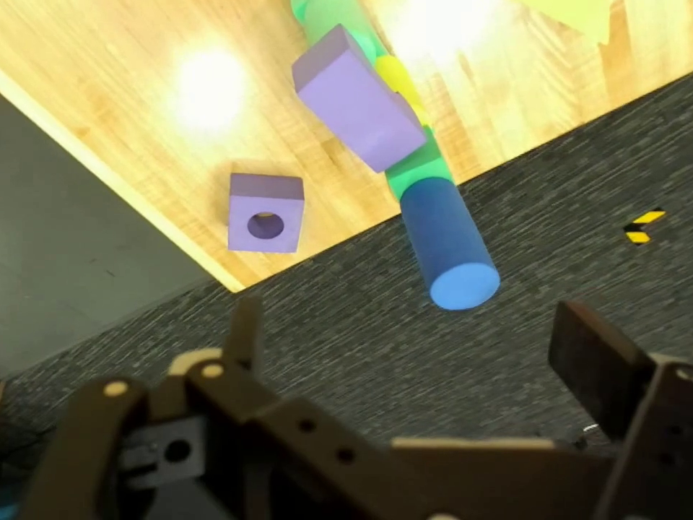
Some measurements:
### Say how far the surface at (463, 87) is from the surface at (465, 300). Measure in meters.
0.28m

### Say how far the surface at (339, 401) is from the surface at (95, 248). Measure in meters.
1.87m

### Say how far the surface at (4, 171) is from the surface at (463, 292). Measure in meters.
1.72m

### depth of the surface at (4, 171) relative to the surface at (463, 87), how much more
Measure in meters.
1.06m

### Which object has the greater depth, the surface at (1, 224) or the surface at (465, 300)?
the surface at (1, 224)

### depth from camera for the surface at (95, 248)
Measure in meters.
1.85m

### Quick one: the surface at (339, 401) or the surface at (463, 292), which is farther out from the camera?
the surface at (339, 401)

